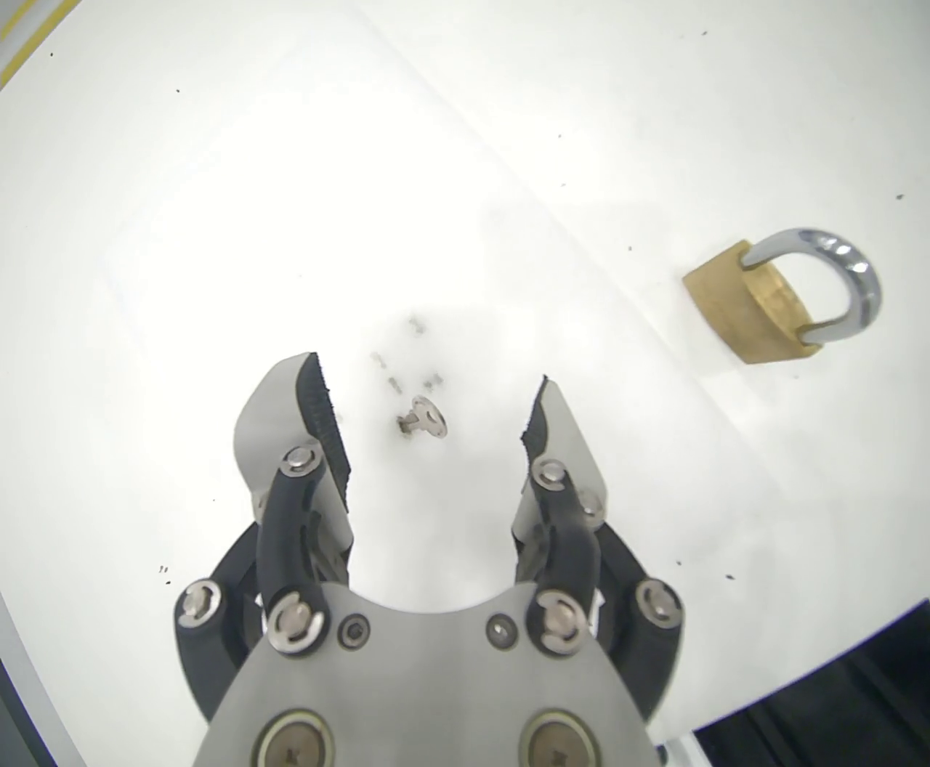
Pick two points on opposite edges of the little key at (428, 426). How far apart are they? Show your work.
True size: about 1.9 cm
Edge pixels: (409, 411), (442, 438)
Apparent size = sqrt((442 - 409)^2 + (438 - 411)^2) = 43 px
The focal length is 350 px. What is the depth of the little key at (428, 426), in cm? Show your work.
Distance = focal length * true size / apparent size = 350 * 1.9 / 43 = 15.5 cm
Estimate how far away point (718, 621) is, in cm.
14.0
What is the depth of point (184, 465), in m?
0.188
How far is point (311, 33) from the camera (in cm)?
17.9
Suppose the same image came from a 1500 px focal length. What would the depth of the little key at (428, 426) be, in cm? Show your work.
Distance = focal length * true size / apparent size = 1500 * 1.9 / 43 = 66.3 cm
